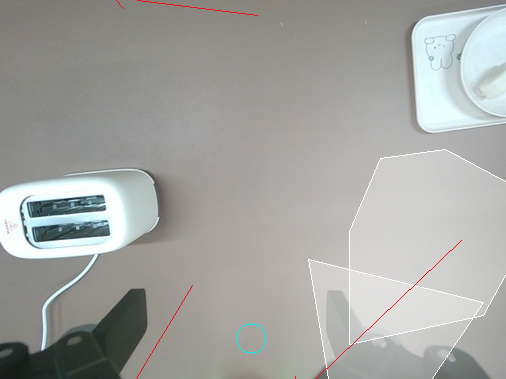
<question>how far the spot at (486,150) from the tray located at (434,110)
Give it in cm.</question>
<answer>About 13.8cm.</answer>
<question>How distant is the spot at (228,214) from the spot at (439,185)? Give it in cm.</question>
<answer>About 44.3cm.</answer>
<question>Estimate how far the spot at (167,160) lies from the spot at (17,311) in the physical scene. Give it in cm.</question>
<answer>About 48.4cm.</answer>
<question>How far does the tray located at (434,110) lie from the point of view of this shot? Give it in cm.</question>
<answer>About 60.5cm.</answer>
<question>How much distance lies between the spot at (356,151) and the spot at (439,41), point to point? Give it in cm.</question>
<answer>About 26.2cm.</answer>
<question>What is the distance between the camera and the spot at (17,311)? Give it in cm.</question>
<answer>About 67.6cm.</answer>
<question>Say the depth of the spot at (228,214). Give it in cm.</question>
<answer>About 64.3cm.</answer>
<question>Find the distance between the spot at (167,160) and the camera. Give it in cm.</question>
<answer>About 63.1cm.</answer>
